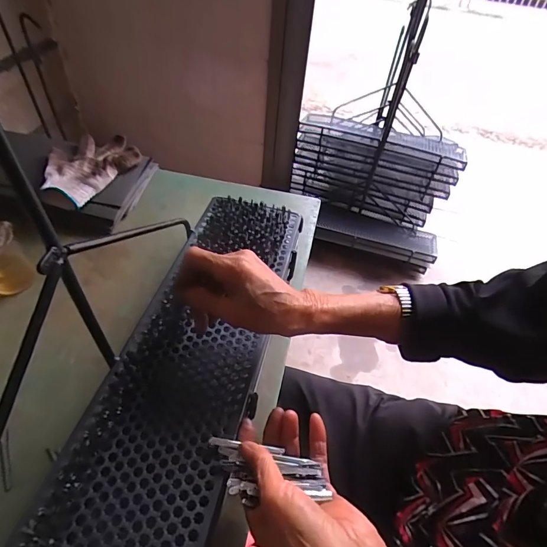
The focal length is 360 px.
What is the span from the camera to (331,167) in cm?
150.0

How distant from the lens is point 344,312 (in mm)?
355

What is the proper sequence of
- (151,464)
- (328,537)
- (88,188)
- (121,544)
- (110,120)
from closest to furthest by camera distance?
(328,537) → (121,544) → (151,464) → (88,188) → (110,120)

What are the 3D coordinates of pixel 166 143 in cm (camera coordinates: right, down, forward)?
(-47.6, -58.1, 162.2)

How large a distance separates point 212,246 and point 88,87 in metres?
1.482

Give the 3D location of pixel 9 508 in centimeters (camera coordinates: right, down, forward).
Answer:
(-24.6, 21.9, 33.9)

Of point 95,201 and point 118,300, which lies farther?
point 95,201

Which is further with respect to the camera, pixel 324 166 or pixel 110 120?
pixel 110 120

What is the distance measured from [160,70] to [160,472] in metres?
1.555

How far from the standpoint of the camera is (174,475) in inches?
12.20

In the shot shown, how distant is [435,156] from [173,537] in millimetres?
1346

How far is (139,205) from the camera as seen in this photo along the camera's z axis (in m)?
0.662

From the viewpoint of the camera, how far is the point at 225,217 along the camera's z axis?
51.7cm

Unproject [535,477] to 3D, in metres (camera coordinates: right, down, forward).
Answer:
(0.183, 0.143, 0.254)

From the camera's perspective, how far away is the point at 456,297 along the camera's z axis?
0.371 m

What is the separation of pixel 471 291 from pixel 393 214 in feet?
4.053

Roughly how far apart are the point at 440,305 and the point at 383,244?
1058 mm

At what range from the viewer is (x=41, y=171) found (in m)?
0.609

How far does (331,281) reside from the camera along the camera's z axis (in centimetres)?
137.5

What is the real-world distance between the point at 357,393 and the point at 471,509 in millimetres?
220

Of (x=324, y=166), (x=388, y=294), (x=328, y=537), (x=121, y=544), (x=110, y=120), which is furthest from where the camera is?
(x=110, y=120)

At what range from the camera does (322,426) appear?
33.6 centimetres
